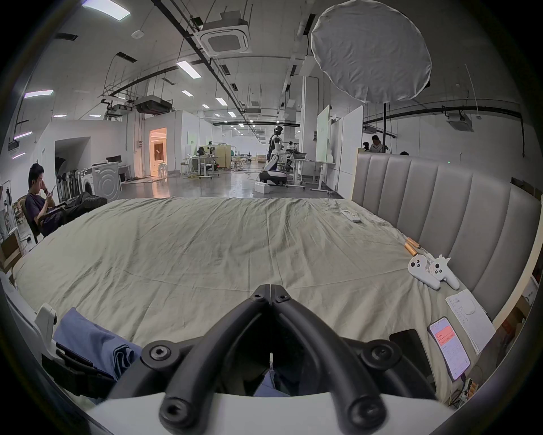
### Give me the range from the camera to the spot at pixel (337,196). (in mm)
3387 millimeters

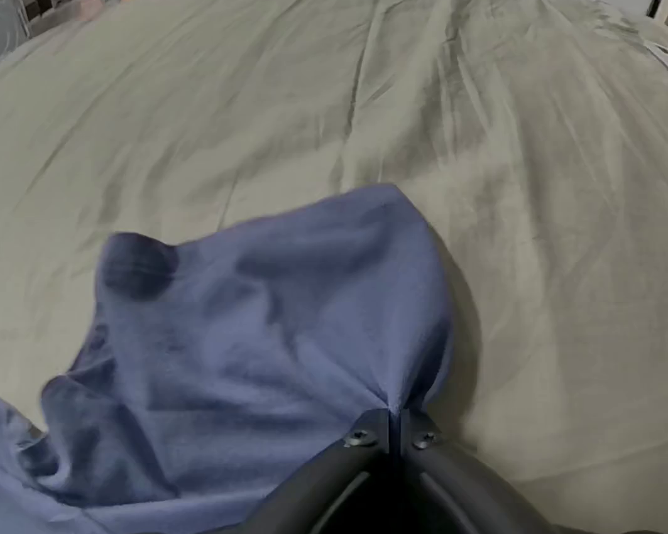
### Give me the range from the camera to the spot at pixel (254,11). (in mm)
368 millimeters

